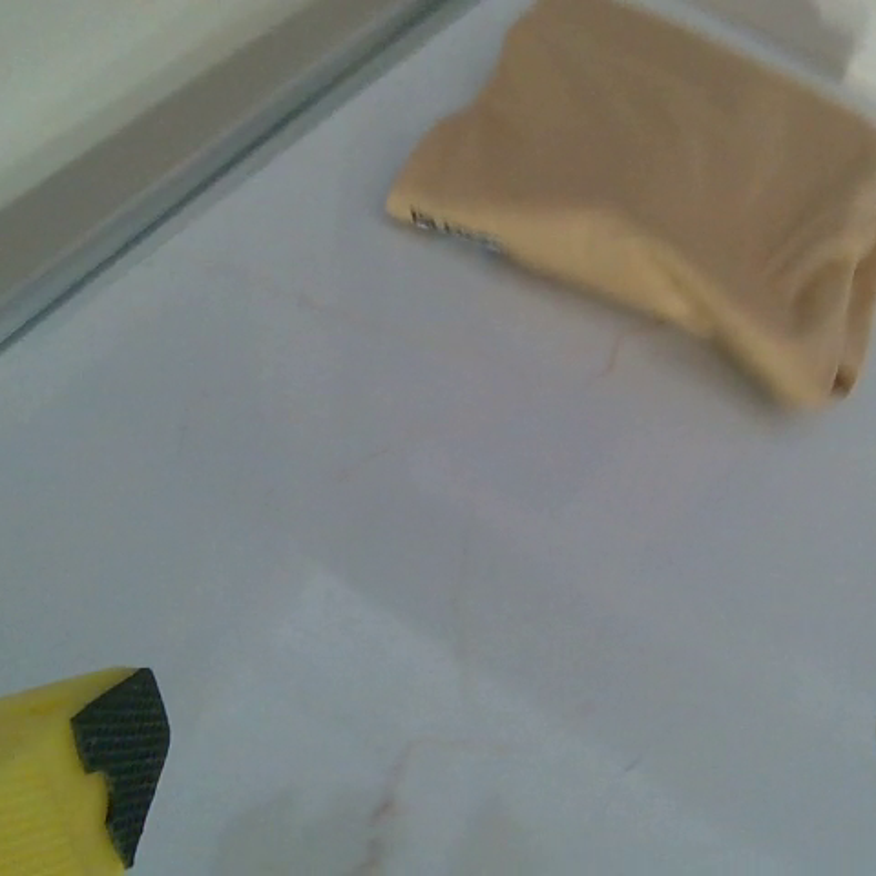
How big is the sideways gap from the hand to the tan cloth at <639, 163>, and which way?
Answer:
5.5 centimeters to the right.
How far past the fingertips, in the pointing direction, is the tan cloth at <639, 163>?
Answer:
Approximately 26.9 centimeters.
